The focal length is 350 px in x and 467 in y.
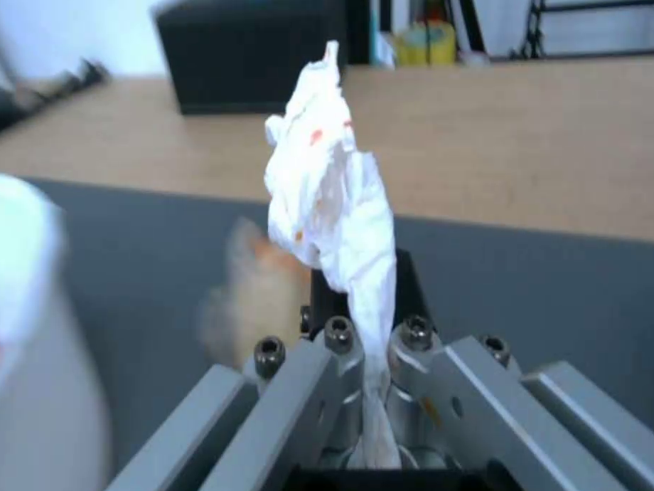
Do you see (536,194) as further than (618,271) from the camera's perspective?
Yes

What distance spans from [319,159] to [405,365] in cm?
5.2

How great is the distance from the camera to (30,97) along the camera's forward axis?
523mm

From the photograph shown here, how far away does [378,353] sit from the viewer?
0.333 feet

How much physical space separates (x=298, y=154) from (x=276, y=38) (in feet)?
0.977

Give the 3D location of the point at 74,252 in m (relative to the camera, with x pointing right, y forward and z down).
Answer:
(-0.214, 0.289, 0.004)

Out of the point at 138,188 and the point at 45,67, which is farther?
the point at 45,67

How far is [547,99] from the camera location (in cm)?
38.8

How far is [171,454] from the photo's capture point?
0.062m

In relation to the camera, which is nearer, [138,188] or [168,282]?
[168,282]

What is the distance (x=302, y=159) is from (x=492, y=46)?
289.4 centimetres

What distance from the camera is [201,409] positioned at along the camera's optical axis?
0.070 metres

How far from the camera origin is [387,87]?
1.455ft

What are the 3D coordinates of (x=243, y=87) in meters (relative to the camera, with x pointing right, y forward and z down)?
(-0.099, 0.405, -0.139)

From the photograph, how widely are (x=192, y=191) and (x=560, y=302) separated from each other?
30.9 centimetres

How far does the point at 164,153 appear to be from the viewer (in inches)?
15.45

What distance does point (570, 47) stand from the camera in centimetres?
239.9
